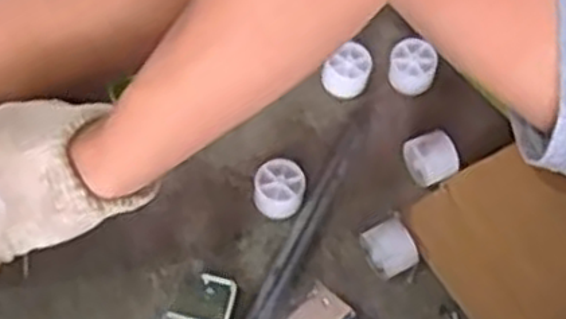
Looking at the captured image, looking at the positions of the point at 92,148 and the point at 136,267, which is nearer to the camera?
the point at 92,148

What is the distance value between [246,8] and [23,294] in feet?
0.89

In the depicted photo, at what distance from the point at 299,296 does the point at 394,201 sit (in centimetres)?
10.0

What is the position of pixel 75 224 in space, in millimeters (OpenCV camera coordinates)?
(-121, 38, 511)

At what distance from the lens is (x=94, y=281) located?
1.935 ft

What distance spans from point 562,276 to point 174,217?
0.881 ft

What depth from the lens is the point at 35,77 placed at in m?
0.59

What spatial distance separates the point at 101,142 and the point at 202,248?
0.477ft

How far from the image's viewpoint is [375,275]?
0.60 m

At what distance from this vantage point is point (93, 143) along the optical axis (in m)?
0.48

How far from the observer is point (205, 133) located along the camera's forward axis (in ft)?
1.59

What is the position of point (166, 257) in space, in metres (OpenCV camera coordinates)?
(-0.080, 0.067, 0.597)

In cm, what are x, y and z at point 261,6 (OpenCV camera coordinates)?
(-1.0, -7.4, 42.4)

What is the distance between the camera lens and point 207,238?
604 mm

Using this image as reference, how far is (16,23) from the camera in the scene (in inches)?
22.78

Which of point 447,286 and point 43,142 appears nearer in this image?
point 43,142

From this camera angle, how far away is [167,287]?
0.59 metres

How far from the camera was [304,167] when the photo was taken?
626mm

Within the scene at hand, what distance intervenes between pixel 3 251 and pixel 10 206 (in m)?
0.03

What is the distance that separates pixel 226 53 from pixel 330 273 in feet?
0.71
